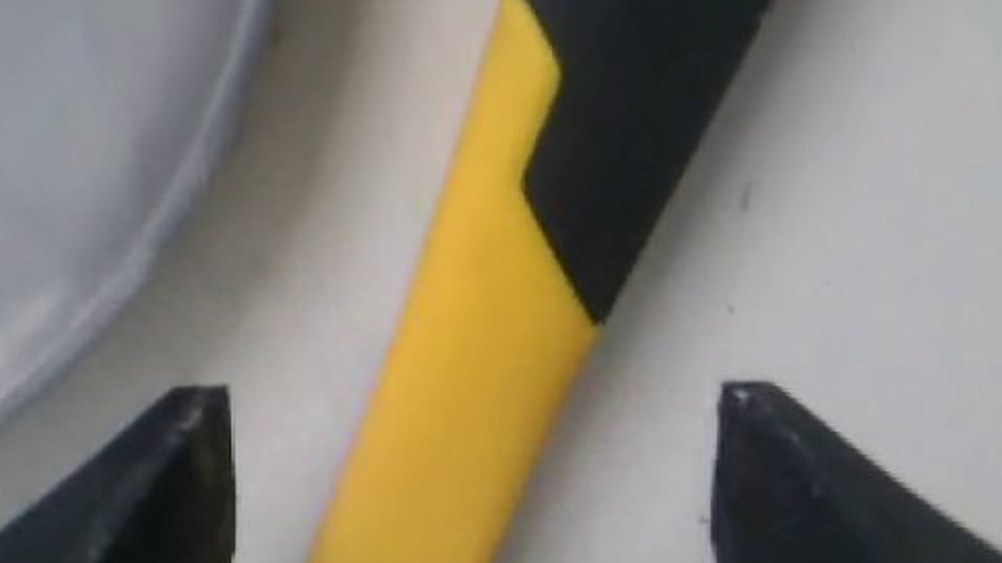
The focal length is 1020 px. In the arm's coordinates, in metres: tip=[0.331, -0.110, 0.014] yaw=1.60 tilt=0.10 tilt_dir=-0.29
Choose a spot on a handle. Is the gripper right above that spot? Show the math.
Handle: pixel (471, 336)
Spot straight below the gripper: (482, 363)
Error right in the picture ~ -0.001 m
Error up in the picture ~ 0.004 m
Picture right, in the arm's axes = (cos(yaw), sin(yaw)) = (cos(1.60), sin(1.60)) = (-0.029, 1.000)
Picture up, in the arm's axes = (-sin(yaw), cos(yaw)) = (-1.000, -0.029)
Move = error right * picture right + error up * picture up = -0.001 * (-0.029, 1.000) + 0.004 * (-1.000, -0.029) = (-0.004, -0.001) m
New position = tip + move = (0.331, -0.110) + (-0.004, -0.001) = (0.327, -0.111) m
Distance to move = sqrt((-0.004)**2 + (-0.001)**2) = 0.004 m
Lined up (within 0.02 m)? 0.004 < 0.02, so yes
